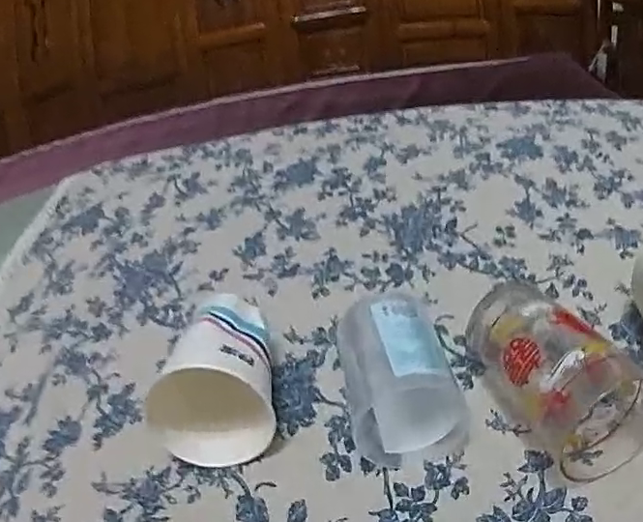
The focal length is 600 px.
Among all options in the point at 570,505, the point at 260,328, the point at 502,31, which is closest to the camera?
the point at 570,505

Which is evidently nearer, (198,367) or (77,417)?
(198,367)

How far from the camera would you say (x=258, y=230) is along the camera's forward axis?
522 mm

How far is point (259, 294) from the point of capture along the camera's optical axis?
17.45 inches

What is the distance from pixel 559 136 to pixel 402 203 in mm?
222

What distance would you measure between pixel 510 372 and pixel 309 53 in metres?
1.165

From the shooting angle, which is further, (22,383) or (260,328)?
(22,383)

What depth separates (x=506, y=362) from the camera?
0.937ft

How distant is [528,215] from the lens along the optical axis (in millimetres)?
478

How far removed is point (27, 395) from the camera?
1.311 ft

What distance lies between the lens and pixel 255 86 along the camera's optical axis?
1.341 m

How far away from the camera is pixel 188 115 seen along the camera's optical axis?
1248 millimetres

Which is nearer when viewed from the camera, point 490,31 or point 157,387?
point 157,387

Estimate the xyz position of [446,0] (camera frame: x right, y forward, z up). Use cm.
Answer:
(24.8, 124.9, 60.4)

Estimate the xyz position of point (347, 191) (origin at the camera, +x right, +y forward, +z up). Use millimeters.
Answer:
(23, 559, 65)

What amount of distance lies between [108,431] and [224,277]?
0.527 ft

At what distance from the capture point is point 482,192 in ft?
1.712

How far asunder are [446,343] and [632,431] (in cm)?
13.0

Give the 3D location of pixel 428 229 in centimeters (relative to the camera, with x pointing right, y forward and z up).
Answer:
(8.6, 48.0, 2.6)

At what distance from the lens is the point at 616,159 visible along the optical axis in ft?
1.812

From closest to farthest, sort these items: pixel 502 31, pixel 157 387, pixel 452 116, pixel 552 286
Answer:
pixel 157 387 → pixel 552 286 → pixel 452 116 → pixel 502 31

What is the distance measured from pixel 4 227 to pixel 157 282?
34.1 cm

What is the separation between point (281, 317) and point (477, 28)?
1.086 meters
